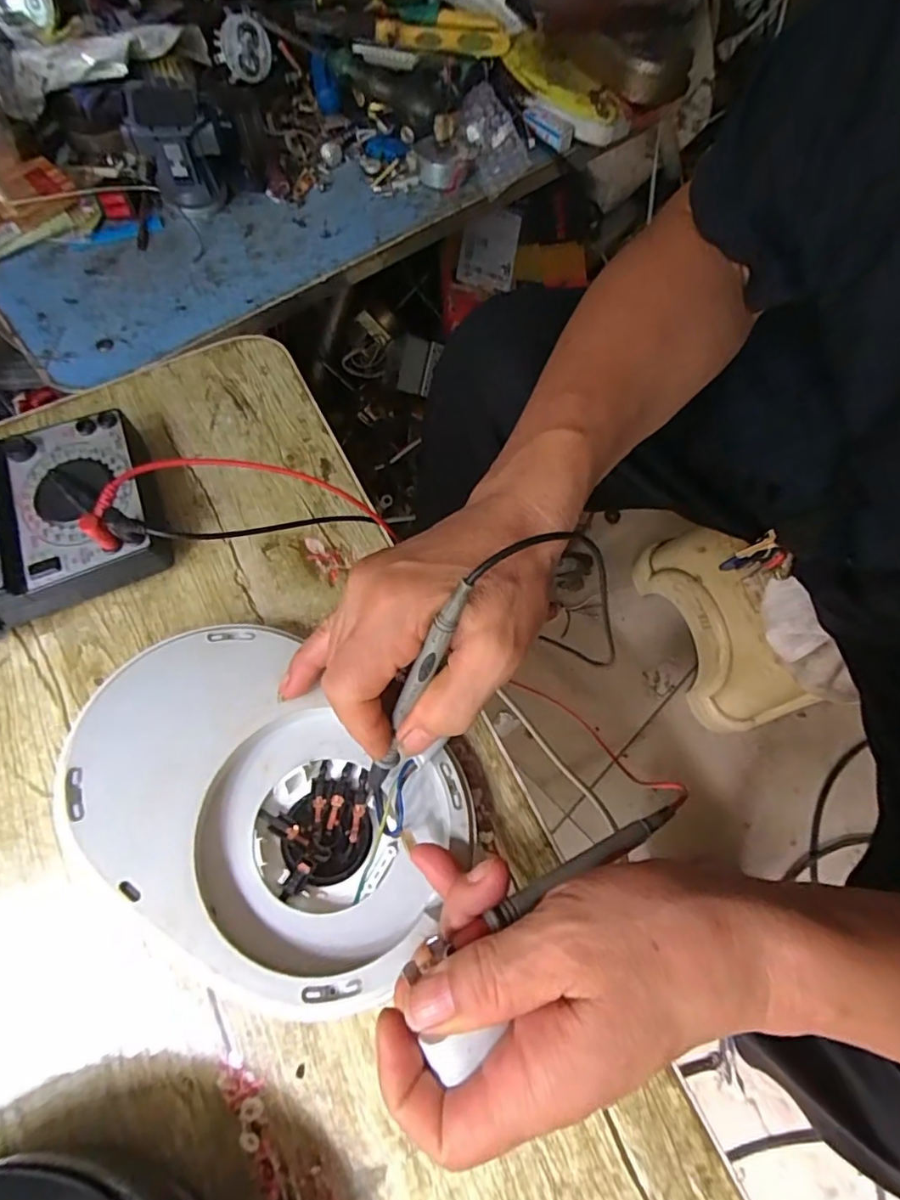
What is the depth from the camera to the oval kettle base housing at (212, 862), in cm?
28.0
